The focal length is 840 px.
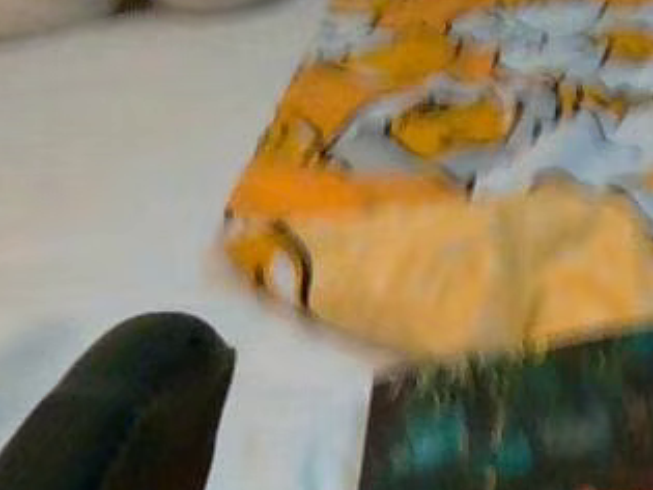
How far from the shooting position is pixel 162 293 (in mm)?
487

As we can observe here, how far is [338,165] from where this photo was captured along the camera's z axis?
22.84 inches

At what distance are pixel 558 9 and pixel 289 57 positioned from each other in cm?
28.5

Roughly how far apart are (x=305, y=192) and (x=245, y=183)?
0.171 feet

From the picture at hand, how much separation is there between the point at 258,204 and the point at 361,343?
163 millimetres

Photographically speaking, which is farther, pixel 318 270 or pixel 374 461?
pixel 318 270

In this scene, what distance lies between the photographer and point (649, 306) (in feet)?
1.131

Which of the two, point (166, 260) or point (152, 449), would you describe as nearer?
point (152, 449)

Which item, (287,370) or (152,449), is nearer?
(152,449)

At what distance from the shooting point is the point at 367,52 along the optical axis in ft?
2.668

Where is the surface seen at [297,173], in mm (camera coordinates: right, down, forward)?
(-18, -48, 576)

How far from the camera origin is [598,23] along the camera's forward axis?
79.8cm

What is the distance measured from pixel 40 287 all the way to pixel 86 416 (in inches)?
18.40

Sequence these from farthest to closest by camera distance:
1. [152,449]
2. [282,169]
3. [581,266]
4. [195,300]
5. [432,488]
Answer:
[282,169] → [195,300] → [581,266] → [432,488] → [152,449]

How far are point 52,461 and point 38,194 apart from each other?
611 millimetres

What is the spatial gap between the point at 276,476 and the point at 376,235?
14.6 cm

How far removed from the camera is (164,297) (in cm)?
48.2

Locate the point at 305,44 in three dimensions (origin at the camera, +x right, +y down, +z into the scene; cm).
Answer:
(-2.0, -20.9, 89.4)

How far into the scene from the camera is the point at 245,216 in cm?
51.0

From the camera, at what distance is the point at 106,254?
1.787 feet

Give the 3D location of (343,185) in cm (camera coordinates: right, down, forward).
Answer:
(1.2, -3.8, 54.8)

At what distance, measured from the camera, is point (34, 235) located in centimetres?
58.7

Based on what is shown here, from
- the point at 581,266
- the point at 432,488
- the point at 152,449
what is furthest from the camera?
the point at 581,266
